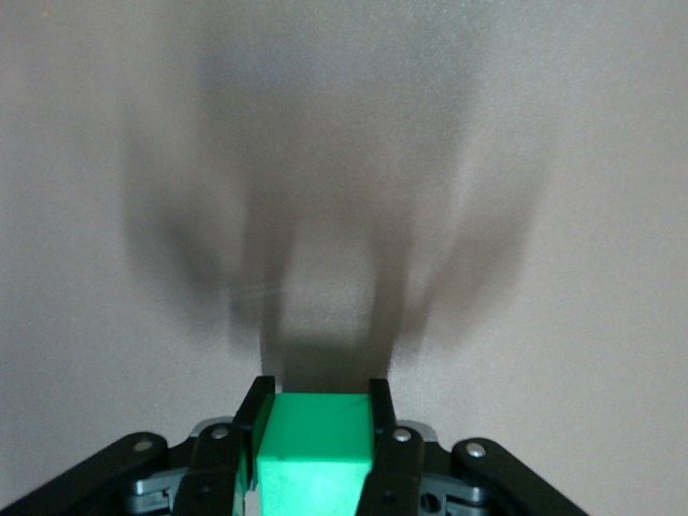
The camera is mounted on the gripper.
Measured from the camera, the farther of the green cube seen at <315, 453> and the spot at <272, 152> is the spot at <272, 152>.
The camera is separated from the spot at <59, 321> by 16 cm.
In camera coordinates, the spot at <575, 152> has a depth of 13 cm.
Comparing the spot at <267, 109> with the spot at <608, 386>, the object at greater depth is the spot at <608, 386>.
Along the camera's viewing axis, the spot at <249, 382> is 17 cm out.
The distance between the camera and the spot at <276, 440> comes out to 12 cm.
